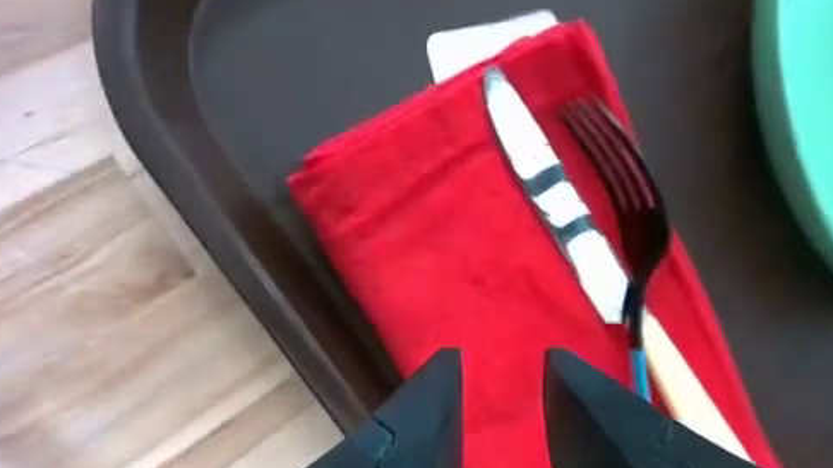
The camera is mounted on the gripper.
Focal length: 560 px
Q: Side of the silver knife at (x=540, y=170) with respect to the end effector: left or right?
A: Should be right.
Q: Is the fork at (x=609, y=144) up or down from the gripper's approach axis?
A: It's up in the gripper's frame.
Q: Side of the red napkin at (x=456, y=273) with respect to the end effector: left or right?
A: Should be left.
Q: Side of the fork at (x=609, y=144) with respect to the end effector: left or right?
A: Should be right.
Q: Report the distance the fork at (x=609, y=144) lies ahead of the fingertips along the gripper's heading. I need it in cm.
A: Roughly 11.4 cm.
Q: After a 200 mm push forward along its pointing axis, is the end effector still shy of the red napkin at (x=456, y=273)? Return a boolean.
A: False
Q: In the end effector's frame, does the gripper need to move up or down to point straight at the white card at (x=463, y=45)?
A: Move the gripper up.
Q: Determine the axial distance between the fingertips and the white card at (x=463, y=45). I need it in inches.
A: 4.9 in forward.
